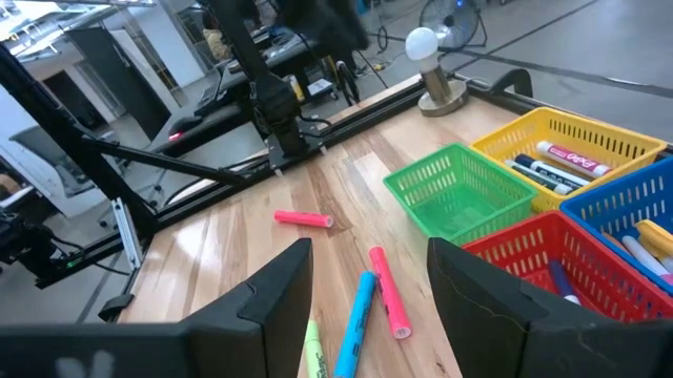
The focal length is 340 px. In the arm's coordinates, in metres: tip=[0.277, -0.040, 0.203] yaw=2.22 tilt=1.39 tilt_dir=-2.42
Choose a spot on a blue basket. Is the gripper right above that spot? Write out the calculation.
Blue basket: at (632, 200)
Where the gripper would land: below the picture
Gap right in the picture: about 0.203 m
Gap up in the picture: about 0.168 m
Picture right, in the arm's axes = (cos(yaw), sin(yaw)) = (cos(2.22), sin(2.22)) = (-0.605, 0.797)
Picture up, in the arm's axes = (-sin(yaw), cos(yaw)) = (-0.797, -0.605)
Move = gap right * picture right + gap up * picture up = 0.203 * (-0.605, 0.797) + 0.168 * (-0.797, -0.605) = (-0.257, 0.060) m
Goal = tip + move = (0.277, -0.040) + (-0.257, 0.060) = (0.020, 0.020) m
Length of the move = sqrt((-0.257)^2 + 0.060^2) = 0.264 m
Lined up (within 0.02 m)? 0.264 >= 0.02, so no
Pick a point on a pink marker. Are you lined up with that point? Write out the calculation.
Pink marker: at (398, 320)
Where the gripper would land: below the picture
Gap right in the picture: about -0.026 m
Gap up in the picture: about 0.124 m
Picture right, in the arm's axes = (cos(yaw), sin(yaw)) = (cos(2.22), sin(2.22)) = (-0.605, 0.797)
Picture up, in the arm's axes = (-sin(yaw), cos(yaw)) = (-0.797, -0.605)
Move = gap right * picture right + gap up * picture up = -0.026 * (-0.605, 0.797) + 0.124 * (-0.797, -0.605) = (-0.083, -0.096) m
Goal = tip + move = (0.277, -0.040) + (-0.083, -0.096) = (0.194, -0.136) m
Length of the move = sqrt((-0.083)^2 + (-0.096)^2) = 0.127 m
Lined up (within 0.02 m)? 0.127 >= 0.02, so no
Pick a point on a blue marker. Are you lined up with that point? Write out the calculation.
Blue marker: at (347, 362)
Where the gripper would land: below the picture
Gap right in the picture: about -0.079 m
Gap up in the picture: about 0.096 m
Picture right, in the arm's axes = (cos(yaw), sin(yaw)) = (cos(2.22), sin(2.22)) = (-0.605, 0.797)
Picture up, in the arm's axes = (-sin(yaw), cos(yaw)) = (-0.797, -0.605)
Move = gap right * picture right + gap up * picture up = -0.079 * (-0.605, 0.797) + 0.096 * (-0.797, -0.605) = (-0.029, -0.121) m
Goal = tip + move = (0.277, -0.040) + (-0.029, -0.121) = (0.248, -0.161) m
Length of the move = sqrt((-0.029)^2 + (-0.121)^2) = 0.124 m
Lined up (within 0.02 m)? 0.124 >= 0.02, so no
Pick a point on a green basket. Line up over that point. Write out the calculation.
Green basket: at (461, 195)
Where the gripper would land: below the picture
Gap right in the picture: about 0.083 m
Gap up in the picture: about 0.295 m
Picture right, in the arm's axes = (cos(yaw), sin(yaw)) = (cos(2.22), sin(2.22)) = (-0.605, 0.797)
Picture up, in the arm's axes = (-sin(yaw), cos(yaw)) = (-0.797, -0.605)
Move = gap right * picture right + gap up * picture up = 0.083 * (-0.605, 0.797) + 0.295 * (-0.797, -0.605) = (-0.285, -0.112) m
Goal = tip + move = (0.277, -0.040) + (-0.285, -0.112) = (-0.008, -0.152) m
Length of the move = sqrt((-0.285)^2 + (-0.112)^2) = 0.306 m
Lined up to begin with (within 0.02 m)? 0.306 >= 0.02, so no
